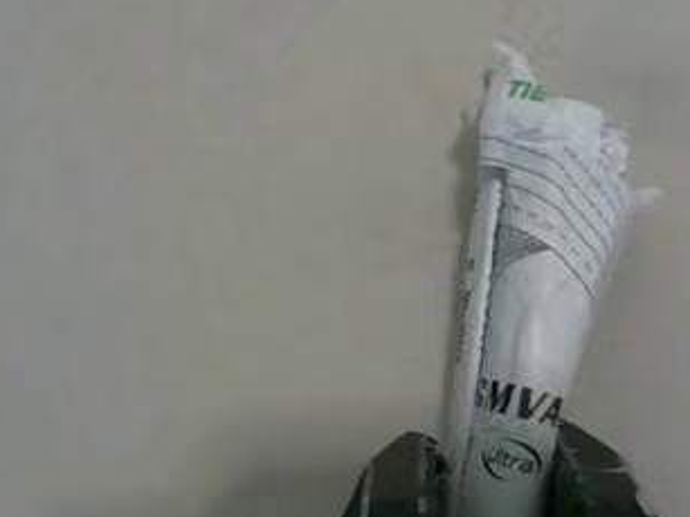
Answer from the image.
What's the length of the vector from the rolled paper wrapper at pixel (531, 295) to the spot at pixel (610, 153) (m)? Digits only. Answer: 0.02
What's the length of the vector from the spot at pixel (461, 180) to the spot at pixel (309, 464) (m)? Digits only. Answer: 0.04
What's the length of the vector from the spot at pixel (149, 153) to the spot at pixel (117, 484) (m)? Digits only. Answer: 0.05
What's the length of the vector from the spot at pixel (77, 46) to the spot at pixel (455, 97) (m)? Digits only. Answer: 0.07
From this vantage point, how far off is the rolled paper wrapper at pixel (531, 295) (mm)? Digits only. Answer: 103
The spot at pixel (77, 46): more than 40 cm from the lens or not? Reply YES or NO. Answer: NO
